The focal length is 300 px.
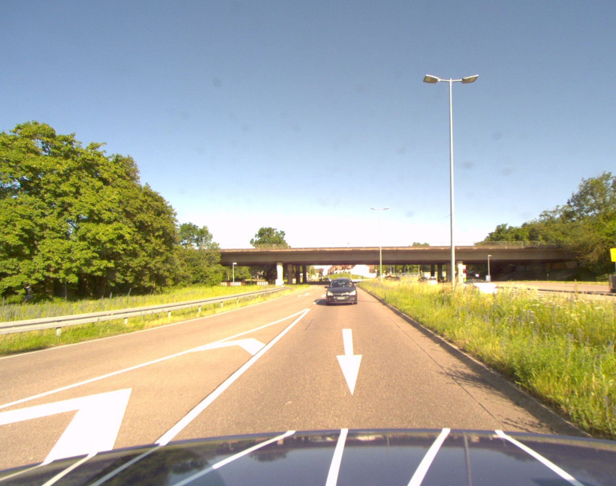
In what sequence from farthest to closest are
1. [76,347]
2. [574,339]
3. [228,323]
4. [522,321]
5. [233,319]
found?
[233,319] > [228,323] > [76,347] > [522,321] > [574,339]

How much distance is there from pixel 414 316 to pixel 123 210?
21613 millimetres

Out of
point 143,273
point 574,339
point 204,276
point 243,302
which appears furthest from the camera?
point 204,276

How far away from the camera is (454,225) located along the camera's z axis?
1256 centimetres

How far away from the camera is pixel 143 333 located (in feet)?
36.6

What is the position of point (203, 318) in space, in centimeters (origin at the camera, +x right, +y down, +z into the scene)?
(-468, 352, 1417)

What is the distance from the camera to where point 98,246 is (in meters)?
19.3

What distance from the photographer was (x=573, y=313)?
4756 millimetres

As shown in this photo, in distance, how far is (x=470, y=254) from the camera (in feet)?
170

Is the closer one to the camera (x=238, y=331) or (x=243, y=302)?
(x=238, y=331)

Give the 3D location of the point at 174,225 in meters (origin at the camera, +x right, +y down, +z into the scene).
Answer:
(-9.50, -1.13, 23.69)

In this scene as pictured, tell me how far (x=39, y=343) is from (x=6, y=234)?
10.9m

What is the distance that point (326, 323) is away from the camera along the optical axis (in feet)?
35.3

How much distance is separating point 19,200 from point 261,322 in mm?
15582

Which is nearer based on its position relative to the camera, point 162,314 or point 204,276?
point 162,314

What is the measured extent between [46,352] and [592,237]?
5734 centimetres

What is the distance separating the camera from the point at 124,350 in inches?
332

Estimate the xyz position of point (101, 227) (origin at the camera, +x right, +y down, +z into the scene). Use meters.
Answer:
(-12.15, -0.74, 19.96)

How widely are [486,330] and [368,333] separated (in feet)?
11.1

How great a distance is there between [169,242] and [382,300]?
17723mm

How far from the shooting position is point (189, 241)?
5051 centimetres

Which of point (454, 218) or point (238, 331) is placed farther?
point (454, 218)

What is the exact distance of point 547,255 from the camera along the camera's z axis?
49.2 m
